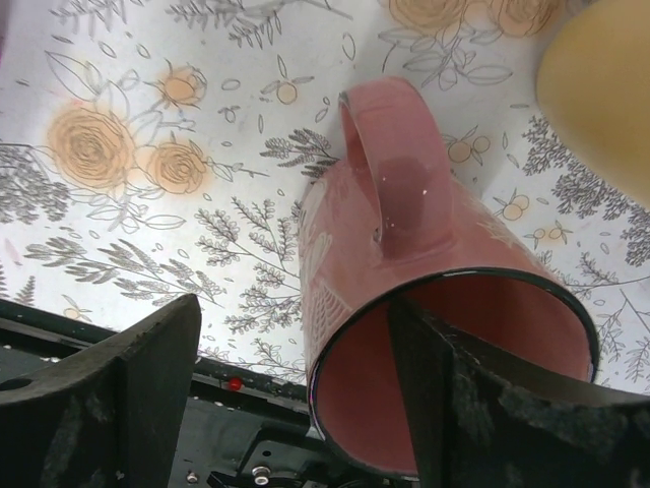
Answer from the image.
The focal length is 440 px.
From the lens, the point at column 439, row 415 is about 9.8 cm away.
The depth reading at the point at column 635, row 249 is 25.9 cm.
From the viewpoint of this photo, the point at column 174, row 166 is 21.2 cm away.
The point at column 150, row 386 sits 9.7 cm from the camera.
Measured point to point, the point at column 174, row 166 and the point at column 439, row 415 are 16.9 cm apart.
